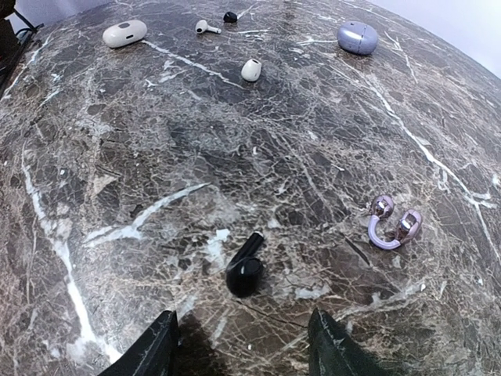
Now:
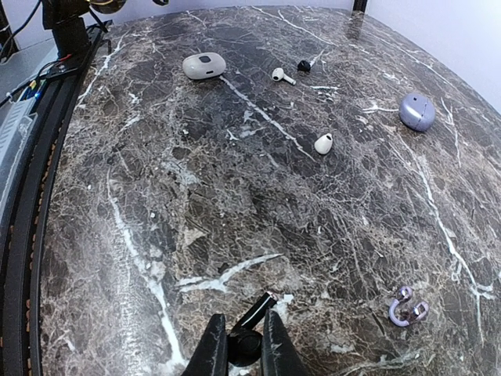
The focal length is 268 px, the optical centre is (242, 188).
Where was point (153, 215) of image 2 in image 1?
[62, 171]
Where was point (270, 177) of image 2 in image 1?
[191, 110]
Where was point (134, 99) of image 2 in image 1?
[55, 77]
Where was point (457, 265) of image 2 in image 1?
[441, 173]
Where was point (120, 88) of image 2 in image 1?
[44, 72]
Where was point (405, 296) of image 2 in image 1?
[385, 209]
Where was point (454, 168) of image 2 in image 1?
[410, 84]
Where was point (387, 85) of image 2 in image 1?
[323, 24]
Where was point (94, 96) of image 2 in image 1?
[19, 86]
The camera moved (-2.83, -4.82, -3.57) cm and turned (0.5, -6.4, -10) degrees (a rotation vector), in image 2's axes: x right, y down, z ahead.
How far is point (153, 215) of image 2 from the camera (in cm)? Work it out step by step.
In image 1: (62, 171)
Lens distortion: too large to triangulate
Depth by eye: about 19.6 cm
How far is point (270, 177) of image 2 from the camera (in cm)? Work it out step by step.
In image 1: (191, 110)
Lens distortion: small
With the camera's turn undone = (191, 110) rotated by (-0.5, 6.4, 10) degrees = (235, 108)
Disparity in y = 108 - 177 = -69 px
Pixels from centre = 108 - 188 = -80 px
Depth = (focal length * move down - pixels from centre * move ahead) / disparity = (268 * (-4.82) - (-80) * (-3.57)) / (-69) = (-1291.76 - 285.6) / (-69) = -1577.36 / (-69) = 22.9 cm
